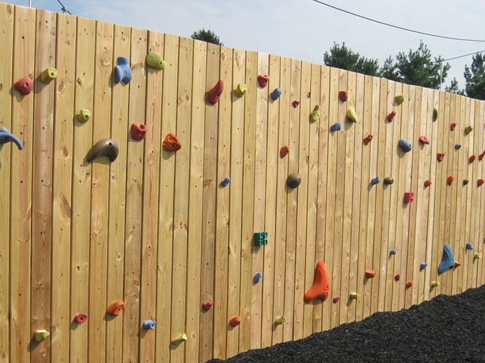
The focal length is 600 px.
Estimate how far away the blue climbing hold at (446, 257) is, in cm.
642.2
